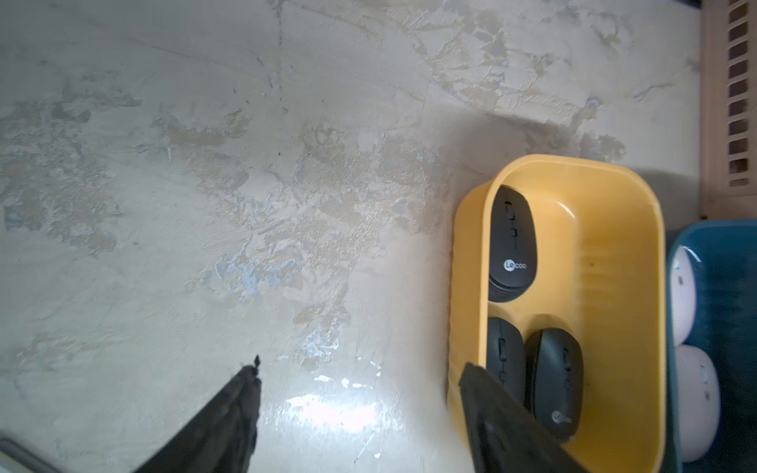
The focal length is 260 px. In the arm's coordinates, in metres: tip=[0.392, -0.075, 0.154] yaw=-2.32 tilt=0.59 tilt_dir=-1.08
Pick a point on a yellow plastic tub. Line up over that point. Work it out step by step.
Yellow plastic tub: pixel (614, 266)
Where the gripper would land: (334, 306)
Error right in the image ≈ 0.252 m
Error up in the image ≈ 0.031 m
Image right, in the arm's axes = (cos(yaw), sin(yaw)) = (cos(-2.32), sin(-2.32)) = (-0.681, -0.732)
Image up, in the arm's axes = (-sin(yaw), cos(yaw)) = (0.732, -0.681)
Move = error right · image right + error up · image up = 0.252 · (-0.681, -0.732) + 0.031 · (0.732, -0.681) = (-0.149, -0.206) m
Goal = tip + move = (0.392, -0.075) + (-0.149, -0.206) = (0.243, -0.281) m
Length of the move = √((-0.149)² + (-0.206)²) = 0.254 m
Already lined up (within 0.02 m)? 0.254 ≥ 0.02, so no
